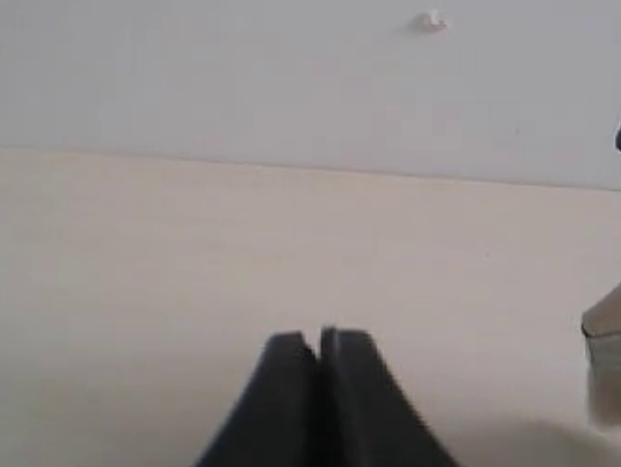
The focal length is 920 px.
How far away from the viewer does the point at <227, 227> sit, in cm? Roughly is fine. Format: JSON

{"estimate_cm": 60}

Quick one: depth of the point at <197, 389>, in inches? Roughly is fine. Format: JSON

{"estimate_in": 18}

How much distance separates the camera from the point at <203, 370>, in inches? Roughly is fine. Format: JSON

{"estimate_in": 18}

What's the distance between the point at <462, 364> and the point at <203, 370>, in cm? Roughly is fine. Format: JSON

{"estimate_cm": 13}

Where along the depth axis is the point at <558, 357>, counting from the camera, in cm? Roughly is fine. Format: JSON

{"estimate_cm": 50}

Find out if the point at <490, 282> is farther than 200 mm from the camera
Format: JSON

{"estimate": true}

